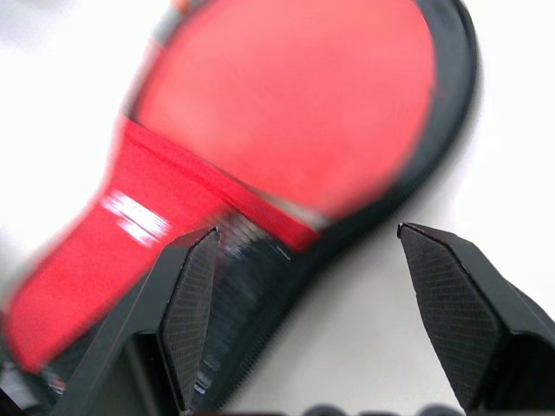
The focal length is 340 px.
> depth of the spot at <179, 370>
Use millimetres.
65
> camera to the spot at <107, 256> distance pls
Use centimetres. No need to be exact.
16
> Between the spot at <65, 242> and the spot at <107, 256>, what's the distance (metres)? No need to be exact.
0.03
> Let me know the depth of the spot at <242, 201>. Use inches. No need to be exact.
6
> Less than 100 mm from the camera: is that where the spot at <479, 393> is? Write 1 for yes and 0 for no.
1
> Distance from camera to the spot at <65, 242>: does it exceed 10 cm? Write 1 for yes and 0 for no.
1
